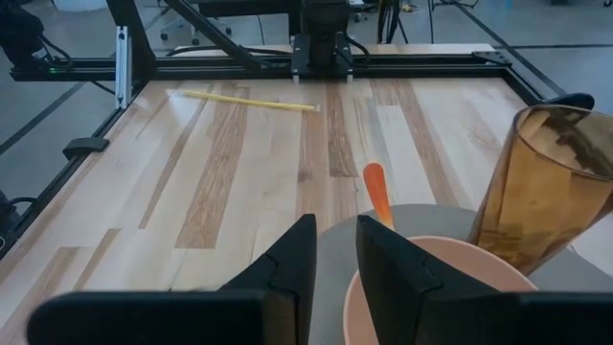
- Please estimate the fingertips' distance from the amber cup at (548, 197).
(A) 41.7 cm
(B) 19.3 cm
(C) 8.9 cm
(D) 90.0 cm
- (B)
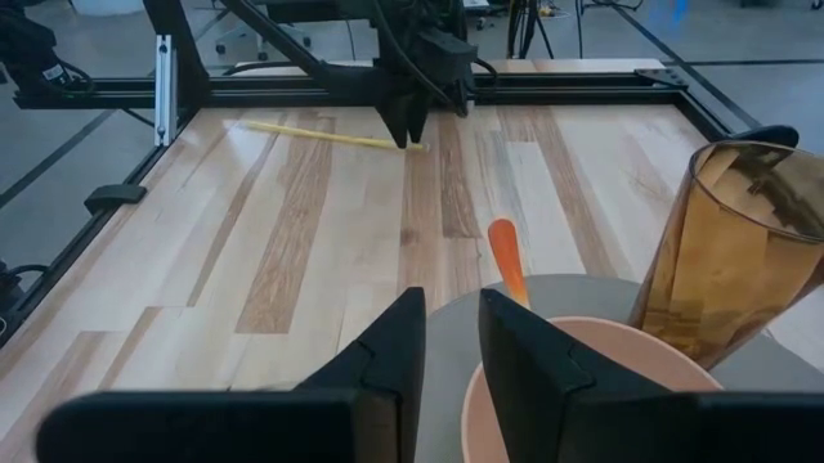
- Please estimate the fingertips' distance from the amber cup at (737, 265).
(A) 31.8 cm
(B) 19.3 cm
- (B)
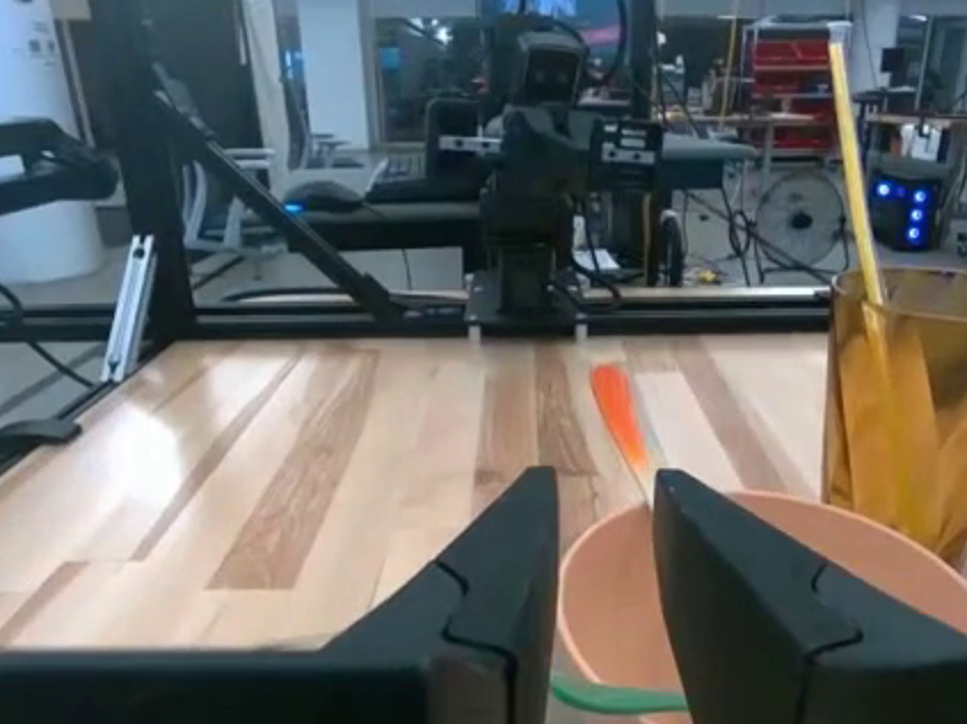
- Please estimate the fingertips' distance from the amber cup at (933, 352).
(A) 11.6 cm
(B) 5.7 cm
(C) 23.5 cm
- (C)
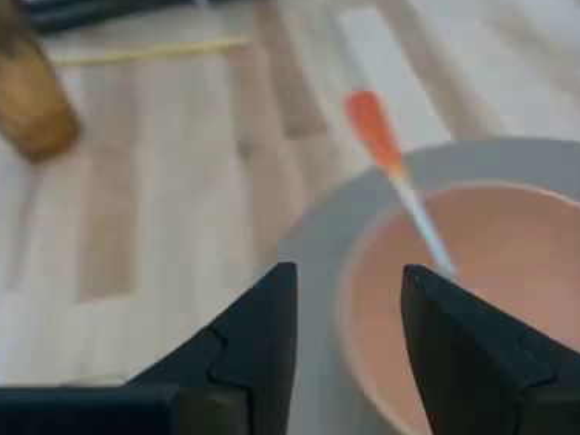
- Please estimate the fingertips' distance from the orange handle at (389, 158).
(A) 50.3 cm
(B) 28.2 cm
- (B)
